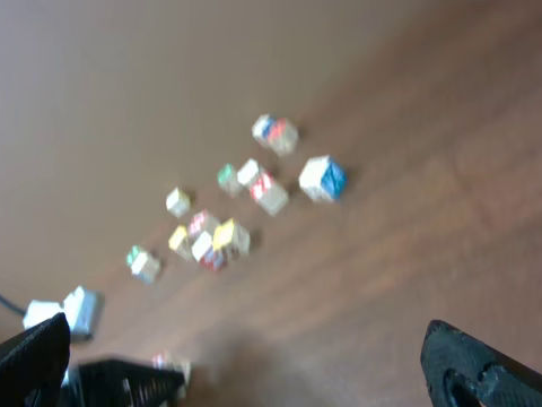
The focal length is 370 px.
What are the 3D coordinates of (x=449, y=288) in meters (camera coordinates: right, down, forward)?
(0.112, 0.054, 0.238)

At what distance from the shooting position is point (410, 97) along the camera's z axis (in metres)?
0.40

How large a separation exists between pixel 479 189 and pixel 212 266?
0.30 m

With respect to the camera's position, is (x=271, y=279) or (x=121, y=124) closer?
(x=271, y=279)

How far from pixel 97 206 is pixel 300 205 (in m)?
0.46

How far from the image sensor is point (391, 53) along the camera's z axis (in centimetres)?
49.5

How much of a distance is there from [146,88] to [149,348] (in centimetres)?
38.2

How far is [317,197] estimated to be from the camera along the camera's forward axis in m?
0.39

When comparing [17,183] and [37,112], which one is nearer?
[37,112]

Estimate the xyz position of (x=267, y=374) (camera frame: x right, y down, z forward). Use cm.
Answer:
(-0.4, 13.7, 29.2)

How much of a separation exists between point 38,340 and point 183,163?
587 millimetres

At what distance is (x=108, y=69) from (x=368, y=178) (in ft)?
1.40

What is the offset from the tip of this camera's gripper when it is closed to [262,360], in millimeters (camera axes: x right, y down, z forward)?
(-1, 96, 211)

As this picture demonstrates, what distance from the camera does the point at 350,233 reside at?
1.088 feet

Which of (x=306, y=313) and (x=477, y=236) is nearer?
(x=477, y=236)

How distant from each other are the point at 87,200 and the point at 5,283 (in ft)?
1.11

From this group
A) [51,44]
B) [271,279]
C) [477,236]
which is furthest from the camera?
[51,44]

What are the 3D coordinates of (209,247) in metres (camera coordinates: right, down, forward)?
(-0.075, 0.053, 0.442)

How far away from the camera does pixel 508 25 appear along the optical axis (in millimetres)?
365

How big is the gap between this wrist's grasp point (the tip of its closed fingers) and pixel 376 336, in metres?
0.18

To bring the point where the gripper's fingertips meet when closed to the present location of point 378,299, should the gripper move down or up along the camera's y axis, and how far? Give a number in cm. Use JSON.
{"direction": "down", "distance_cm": 3.4}

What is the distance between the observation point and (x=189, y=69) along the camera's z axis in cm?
55.2

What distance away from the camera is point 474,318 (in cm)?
21.7

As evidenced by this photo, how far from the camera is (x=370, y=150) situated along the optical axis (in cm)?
38.9

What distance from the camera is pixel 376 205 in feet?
1.09

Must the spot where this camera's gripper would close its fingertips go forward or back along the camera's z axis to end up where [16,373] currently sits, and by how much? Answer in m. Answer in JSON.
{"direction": "back", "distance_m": 0.024}

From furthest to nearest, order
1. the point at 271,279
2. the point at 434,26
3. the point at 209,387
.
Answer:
1. the point at 434,26
2. the point at 271,279
3. the point at 209,387
